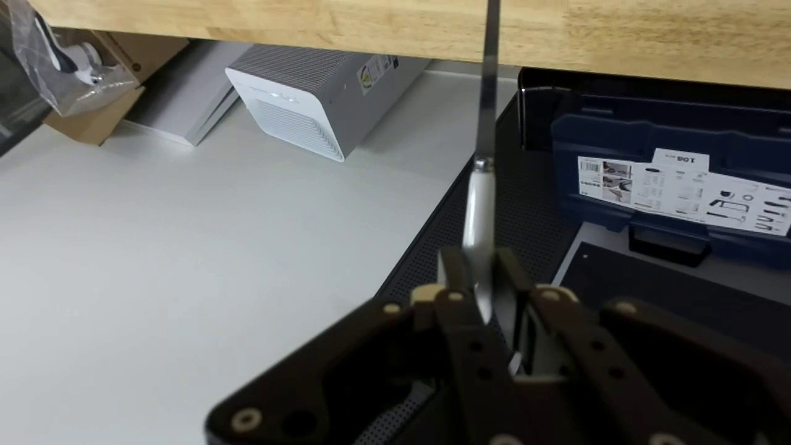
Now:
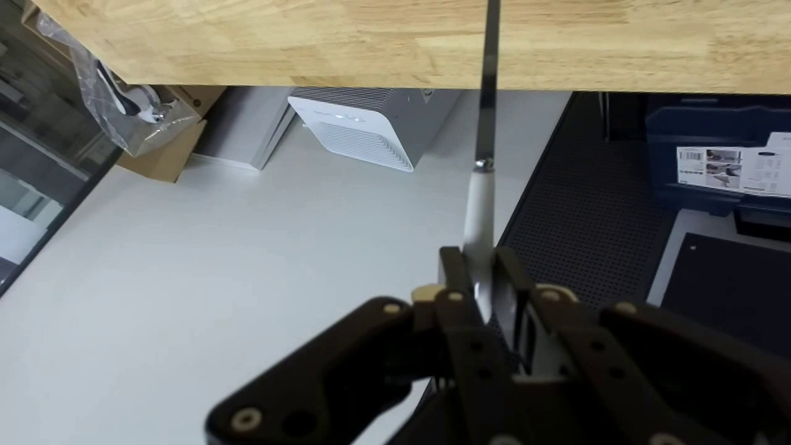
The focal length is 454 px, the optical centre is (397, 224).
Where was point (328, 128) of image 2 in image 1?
[263, 106]
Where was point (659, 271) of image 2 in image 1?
[556, 278]
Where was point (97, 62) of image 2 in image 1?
[36, 10]
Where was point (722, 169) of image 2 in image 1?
[616, 182]
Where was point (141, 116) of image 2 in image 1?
[78, 76]
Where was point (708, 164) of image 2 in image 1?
[604, 177]
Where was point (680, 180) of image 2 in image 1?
[581, 191]
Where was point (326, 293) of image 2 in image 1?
[238, 274]
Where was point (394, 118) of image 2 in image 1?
[328, 104]
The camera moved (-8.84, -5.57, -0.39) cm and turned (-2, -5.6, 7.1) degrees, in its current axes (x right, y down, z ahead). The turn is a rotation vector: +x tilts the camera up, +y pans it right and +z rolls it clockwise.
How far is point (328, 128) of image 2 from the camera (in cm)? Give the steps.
Match in image 1: (263, 106)
Lens distortion: small
Corrected for the turn = (263, 106) rotated by (2, 5.6, -7.1) degrees = (295, 107)
Shift in x = 295 − 328 = -33 px
Pixels from centre = 295 − 397 = -102 px
Depth = (focal length × move right − pixels from centre × move ahead) / shift = (454 × (-8.84) − (-102) × (-0.39)) / (-33) = (-4013.36 − 39.78) / (-33) = -4053.14 / (-33) = 122.8 cm
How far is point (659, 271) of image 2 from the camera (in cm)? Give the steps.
Match in image 1: (556, 278)
Lens distortion: small
Corrected for the turn = (556, 278) rotated by (2, 5.6, -7.1) degrees = (612, 240)
Shift in x = 612 − 659 = -47 px
Pixels from centre = 612 − 397 = 215 px
Depth = (focal length × move right − pixels from centre × move ahead) / shift = (454 × (-8.84) − 215 × (-0.39)) / (-47) = (-4013.36 − (-83.85)) / (-47) = -3929.51 / (-47) = 83.6 cm
